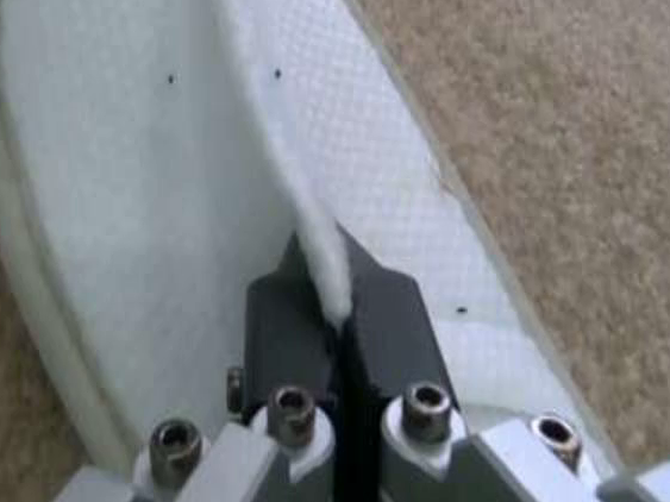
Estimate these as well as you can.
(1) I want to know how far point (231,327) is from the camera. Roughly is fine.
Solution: 129 millimeters.
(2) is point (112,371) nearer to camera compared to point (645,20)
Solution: Yes.
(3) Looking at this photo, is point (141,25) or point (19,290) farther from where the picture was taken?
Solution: Point (141,25).
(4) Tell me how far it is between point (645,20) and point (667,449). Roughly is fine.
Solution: 166 millimeters.
